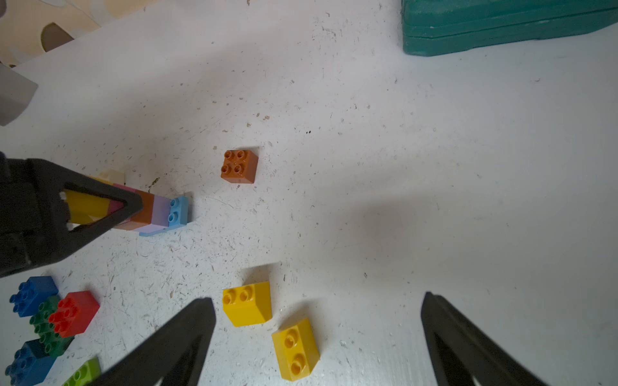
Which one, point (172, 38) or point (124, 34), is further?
point (124, 34)

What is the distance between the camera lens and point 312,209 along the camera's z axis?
22.8 cm

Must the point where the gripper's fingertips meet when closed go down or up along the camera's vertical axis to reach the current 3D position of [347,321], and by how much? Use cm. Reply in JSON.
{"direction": "down", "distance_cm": 5.8}

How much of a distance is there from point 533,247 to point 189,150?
1.252ft

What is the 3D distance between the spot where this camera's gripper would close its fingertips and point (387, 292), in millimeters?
119

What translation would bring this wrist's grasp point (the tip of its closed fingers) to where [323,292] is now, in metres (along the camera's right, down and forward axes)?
(0.009, 0.040, 0.107)

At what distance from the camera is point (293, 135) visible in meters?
0.262

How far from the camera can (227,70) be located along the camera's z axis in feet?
1.077

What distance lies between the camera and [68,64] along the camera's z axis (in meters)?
0.455

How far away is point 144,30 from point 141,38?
1.9 cm

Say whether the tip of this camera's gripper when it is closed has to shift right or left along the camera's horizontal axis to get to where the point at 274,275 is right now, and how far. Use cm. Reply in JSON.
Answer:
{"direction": "left", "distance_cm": 4.0}

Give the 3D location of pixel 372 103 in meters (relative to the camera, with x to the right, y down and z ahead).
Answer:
(0.068, -0.091, 0.248)

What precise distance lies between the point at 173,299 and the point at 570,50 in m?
0.469

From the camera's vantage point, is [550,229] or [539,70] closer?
[550,229]

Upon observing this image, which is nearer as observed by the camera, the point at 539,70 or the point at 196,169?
the point at 539,70

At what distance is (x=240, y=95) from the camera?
12.02 inches

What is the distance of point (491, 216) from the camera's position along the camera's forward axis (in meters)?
0.187

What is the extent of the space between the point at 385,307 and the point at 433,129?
0.166 meters

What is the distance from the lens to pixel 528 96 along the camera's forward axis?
8.14 inches

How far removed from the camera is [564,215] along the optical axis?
0.175 metres

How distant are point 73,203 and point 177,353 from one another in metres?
0.178

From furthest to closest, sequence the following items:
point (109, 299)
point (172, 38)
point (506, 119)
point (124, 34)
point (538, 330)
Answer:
1. point (124, 34)
2. point (172, 38)
3. point (109, 299)
4. point (506, 119)
5. point (538, 330)

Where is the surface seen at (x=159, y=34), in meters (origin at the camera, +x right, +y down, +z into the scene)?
(-0.291, -0.270, 0.406)

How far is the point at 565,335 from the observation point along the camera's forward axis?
155mm

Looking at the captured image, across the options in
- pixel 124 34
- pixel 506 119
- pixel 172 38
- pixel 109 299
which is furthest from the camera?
pixel 124 34

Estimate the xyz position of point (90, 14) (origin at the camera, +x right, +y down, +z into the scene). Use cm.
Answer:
(-46.5, -33.7, 45.0)

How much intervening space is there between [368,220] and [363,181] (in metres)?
0.038
